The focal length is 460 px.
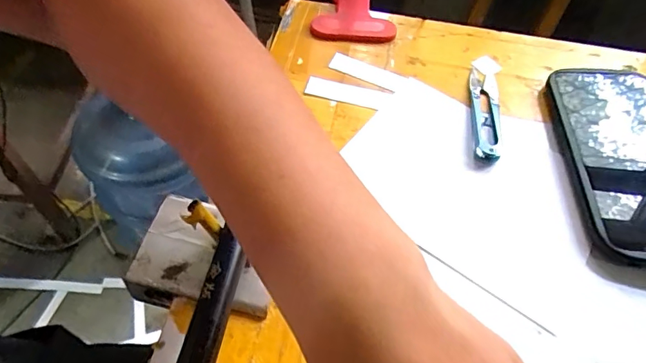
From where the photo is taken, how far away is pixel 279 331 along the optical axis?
25.6cm

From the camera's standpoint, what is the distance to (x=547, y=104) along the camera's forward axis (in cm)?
36.7

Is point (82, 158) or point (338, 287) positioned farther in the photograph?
point (82, 158)

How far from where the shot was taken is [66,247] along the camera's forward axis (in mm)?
1033

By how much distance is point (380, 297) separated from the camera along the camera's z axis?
154mm

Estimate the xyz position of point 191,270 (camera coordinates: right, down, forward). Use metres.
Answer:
(-0.073, 0.048, 0.265)

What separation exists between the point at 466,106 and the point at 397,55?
0.08 m

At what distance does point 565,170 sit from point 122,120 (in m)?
0.69

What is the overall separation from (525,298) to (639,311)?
0.07 m

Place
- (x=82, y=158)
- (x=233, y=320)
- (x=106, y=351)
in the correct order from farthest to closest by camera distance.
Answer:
(x=82, y=158) > (x=106, y=351) > (x=233, y=320)

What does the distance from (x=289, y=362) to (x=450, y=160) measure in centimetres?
17.2

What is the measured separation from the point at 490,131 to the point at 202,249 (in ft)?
0.72

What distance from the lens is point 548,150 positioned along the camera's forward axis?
0.34 m

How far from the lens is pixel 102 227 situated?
106.5 cm

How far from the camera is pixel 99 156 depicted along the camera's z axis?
2.564ft

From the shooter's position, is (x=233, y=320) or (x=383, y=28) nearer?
(x=233, y=320)

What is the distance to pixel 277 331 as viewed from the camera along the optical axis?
0.840 feet

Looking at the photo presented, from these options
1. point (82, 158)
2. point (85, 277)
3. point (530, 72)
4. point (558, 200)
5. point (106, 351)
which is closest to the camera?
point (558, 200)

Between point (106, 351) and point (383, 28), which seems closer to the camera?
point (383, 28)

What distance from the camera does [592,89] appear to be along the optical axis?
355mm

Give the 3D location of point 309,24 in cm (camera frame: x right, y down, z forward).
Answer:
(-1.2, -14.0, 40.2)

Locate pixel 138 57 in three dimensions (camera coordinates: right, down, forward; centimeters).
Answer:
(-7.4, -5.0, 18.3)

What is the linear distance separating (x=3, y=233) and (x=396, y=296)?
3.794ft
